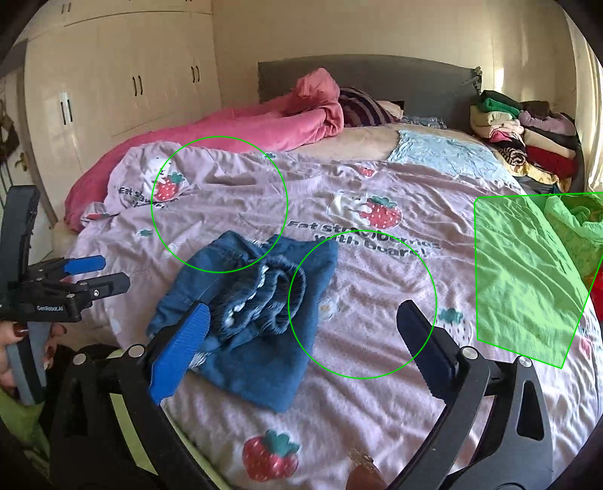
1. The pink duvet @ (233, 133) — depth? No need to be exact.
Approximately 31 in.
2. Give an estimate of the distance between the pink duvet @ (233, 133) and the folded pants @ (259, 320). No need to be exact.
Close to 31 in.
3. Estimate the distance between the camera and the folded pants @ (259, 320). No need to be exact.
Maybe 8 in.
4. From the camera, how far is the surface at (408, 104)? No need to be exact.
Its depth is about 61 in.
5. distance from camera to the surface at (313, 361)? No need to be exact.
Estimated at 8 in.
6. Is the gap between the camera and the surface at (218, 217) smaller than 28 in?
yep
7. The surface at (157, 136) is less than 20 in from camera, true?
nope
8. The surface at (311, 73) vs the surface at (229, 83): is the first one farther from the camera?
nope
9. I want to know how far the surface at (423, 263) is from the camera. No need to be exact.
Its depth is about 12 in.
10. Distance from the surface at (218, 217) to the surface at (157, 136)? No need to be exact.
approx 23 in
